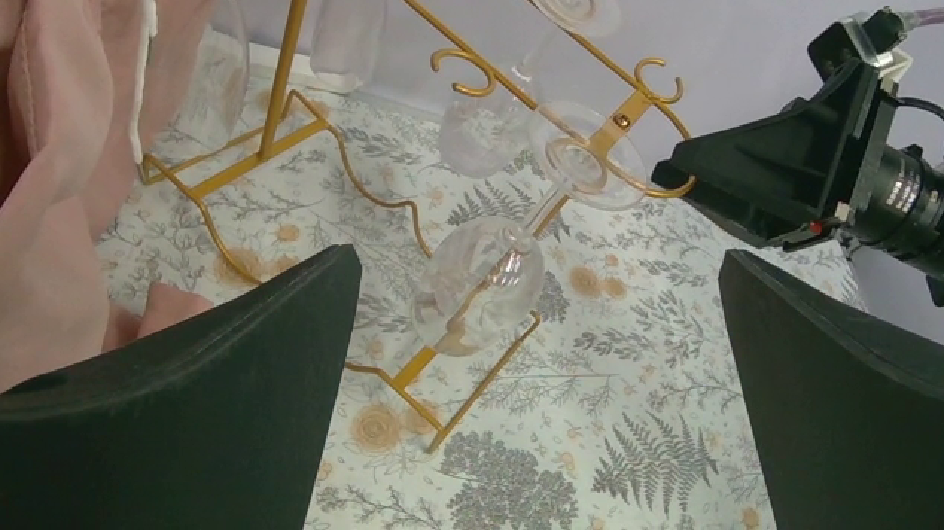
Measuring sideways from the pink fabric garment @ x=29, y=12, which edge of the frame, right or left, could a ruler reach in the shortest distance?
left
If you had to point to where the pink fabric garment @ x=29, y=12 is, would you point right or left of centre?
left
